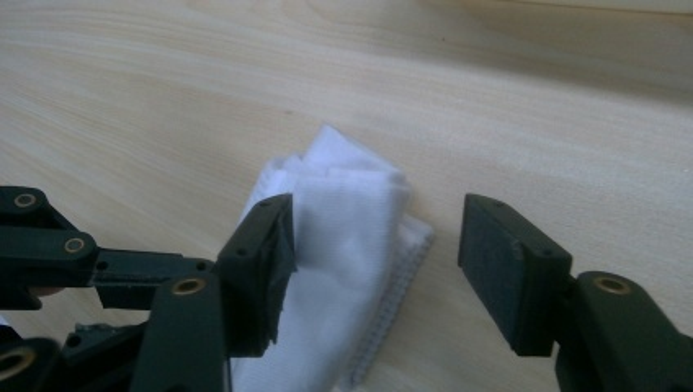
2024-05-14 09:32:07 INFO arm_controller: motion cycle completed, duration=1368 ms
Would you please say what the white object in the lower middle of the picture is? It is a folded white cloth.
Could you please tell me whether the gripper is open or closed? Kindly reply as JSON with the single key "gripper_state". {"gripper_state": "open"}
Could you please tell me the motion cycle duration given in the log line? 1368 ms
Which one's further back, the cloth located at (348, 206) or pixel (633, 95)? pixel (633, 95)
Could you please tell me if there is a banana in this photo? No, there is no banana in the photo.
